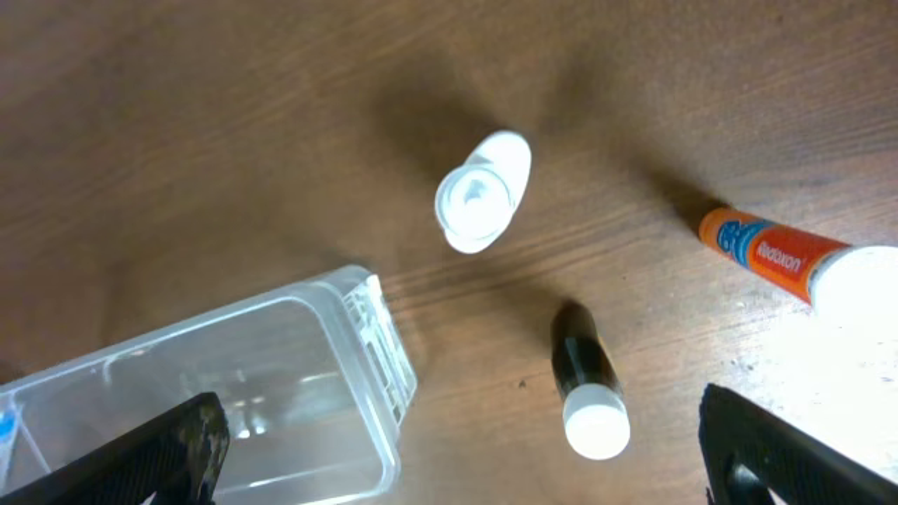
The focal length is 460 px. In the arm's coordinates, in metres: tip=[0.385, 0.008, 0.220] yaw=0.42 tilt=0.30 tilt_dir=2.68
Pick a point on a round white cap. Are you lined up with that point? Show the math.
Round white cap: at (856, 281)
Going straight down, the gripper lands at: (510, 238)
Gap right in the image ≈ 0.127 m
Gap up in the image ≈ 0.013 m (measured in the arm's xy plane; from this camera angle, the point appears below the landing spot)
Image right, in the arm's axes = (cos(yaw), sin(yaw)) = (cos(0.42), sin(0.42)) = (0.913, 0.408)
Image up, in the arm's axes = (-sin(yaw), cos(yaw)) = (-0.408, 0.913)
Move = gap right * image right + gap up * image up = 0.127 * (0.913, 0.408) + 0.013 * (-0.408, 0.913) = (0.111, 0.064) m
New position = tip + move = (0.385, 0.008) + (0.111, 0.064) = (0.496, 0.072) m
Length of the move = sqrt(0.111^2 + 0.064^2) = 0.128 m
Lined up (within 0.02 m)? 0.128 >= 0.02, so no
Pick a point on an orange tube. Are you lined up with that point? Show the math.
Orange tube: at (780, 251)
Going straight down, the gripper lands at: (510, 238)
Gap right in the image ≈ 0.122 m
Gap up in the image ≈ 0.016 m (measured in the arm's xy plane; from this camera angle, the point appears below the landing spot)
Image right, in the arm's axes = (cos(yaw), sin(yaw)) = (cos(0.42), sin(0.42)) = (0.913, 0.408)
Image up, in the arm's axes = (-sin(yaw), cos(yaw)) = (-0.408, 0.913)
Move = gap right * image right + gap up * image up = 0.122 * (0.913, 0.408) + 0.016 * (-0.408, 0.913) = (0.105, 0.064) m
New position = tip + move = (0.385, 0.008) + (0.105, 0.064) = (0.490, 0.072) m
Length of the move = sqrt(0.105^2 + 0.064^2) = 0.123 m
Lined up (within 0.02 m)? 0.123 >= 0.02, so no
